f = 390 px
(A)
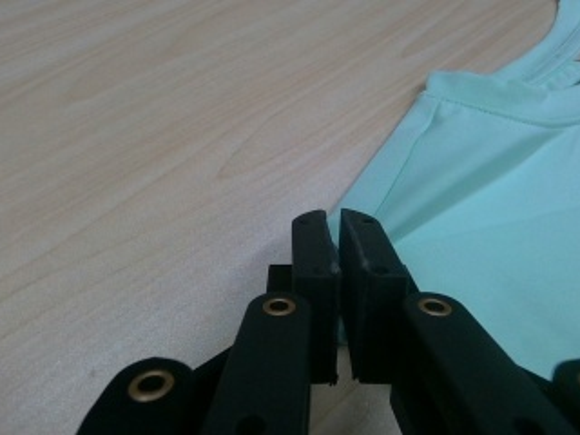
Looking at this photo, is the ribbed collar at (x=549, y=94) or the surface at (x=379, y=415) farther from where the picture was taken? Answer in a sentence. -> In terms of distance to the camera, between the ribbed collar at (x=549, y=94) and the surface at (x=379, y=415) the larger belongs to the ribbed collar at (x=549, y=94).
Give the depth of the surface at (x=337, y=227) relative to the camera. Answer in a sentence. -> The z-distance from the camera to the surface at (x=337, y=227) is 4.1 inches.
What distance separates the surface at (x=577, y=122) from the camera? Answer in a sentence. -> Looking through the camera, the surface at (x=577, y=122) is about 5.7 inches away.
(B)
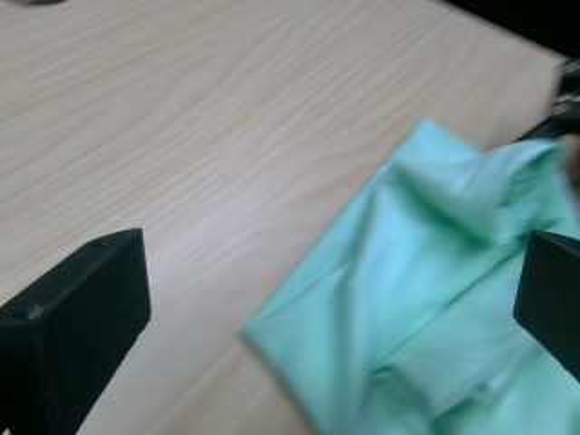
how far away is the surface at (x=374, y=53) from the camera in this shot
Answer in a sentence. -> Along the camera's viewing axis, the surface at (x=374, y=53) is 11.3 inches out.
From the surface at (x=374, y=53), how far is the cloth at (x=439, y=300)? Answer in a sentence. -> The 3D distance between the surface at (x=374, y=53) and the cloth at (x=439, y=300) comes to 7.7 inches.
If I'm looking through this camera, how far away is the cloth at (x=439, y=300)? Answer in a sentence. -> The estimated depth of the cloth at (x=439, y=300) from the camera is 6.7 inches.
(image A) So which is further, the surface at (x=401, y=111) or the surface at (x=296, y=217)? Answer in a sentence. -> From the camera's viewpoint, the farther of the surface at (x=401, y=111) and the surface at (x=296, y=217) is the surface at (x=401, y=111).
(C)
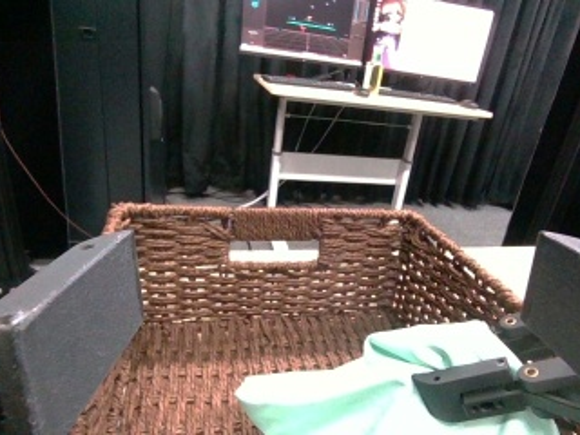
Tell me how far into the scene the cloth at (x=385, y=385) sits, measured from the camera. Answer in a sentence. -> The z-distance from the camera to the cloth at (x=385, y=385) is 6.9 inches.
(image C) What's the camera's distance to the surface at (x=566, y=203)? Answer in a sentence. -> The surface at (x=566, y=203) lies at roughly 61.5 inches from the camera.
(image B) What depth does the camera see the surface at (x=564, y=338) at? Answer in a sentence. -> Seen from the camera, the surface at (x=564, y=338) lies at a depth of 3.1 inches.
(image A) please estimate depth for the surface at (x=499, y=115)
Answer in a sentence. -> Relative to the camera, the surface at (x=499, y=115) sits at a depth of 5.8 inches.
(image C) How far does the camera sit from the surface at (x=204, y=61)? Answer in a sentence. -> The surface at (x=204, y=61) appears at a camera distance of 80.7 inches.
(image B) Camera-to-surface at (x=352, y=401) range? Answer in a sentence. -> The surface at (x=352, y=401) has a depth from the camera of 5.7 inches.
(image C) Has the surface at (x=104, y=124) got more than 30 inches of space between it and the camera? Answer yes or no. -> yes
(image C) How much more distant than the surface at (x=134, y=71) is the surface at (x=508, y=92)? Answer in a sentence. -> Compared with the surface at (x=134, y=71), the surface at (x=508, y=92) is farther from the lens by 44.8 inches.
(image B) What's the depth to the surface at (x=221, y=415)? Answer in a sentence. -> The surface at (x=221, y=415) has a depth from the camera of 5.4 inches.
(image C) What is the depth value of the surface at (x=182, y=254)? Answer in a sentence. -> From the look of it, the surface at (x=182, y=254) is 13.0 inches from the camera.
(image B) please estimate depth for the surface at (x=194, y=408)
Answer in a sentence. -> The photo places the surface at (x=194, y=408) at a depth of 5.4 inches.
